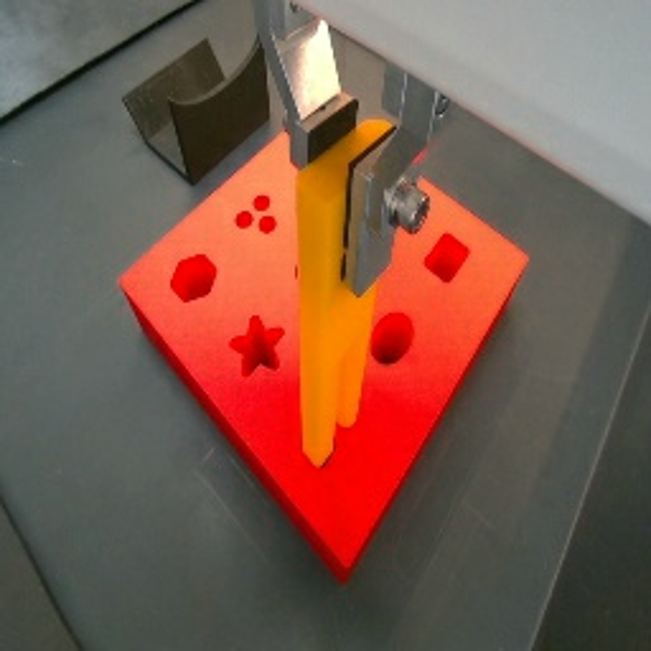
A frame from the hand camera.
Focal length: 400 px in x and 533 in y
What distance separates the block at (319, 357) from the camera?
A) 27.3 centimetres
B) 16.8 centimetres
B)
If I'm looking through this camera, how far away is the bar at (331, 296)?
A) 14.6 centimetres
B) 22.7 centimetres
A)
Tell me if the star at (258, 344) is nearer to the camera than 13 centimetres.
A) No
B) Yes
A)
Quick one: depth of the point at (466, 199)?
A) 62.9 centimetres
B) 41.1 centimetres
B)
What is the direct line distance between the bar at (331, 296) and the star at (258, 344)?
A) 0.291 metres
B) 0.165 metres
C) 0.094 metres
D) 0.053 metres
B)
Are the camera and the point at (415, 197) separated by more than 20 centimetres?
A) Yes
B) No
B)
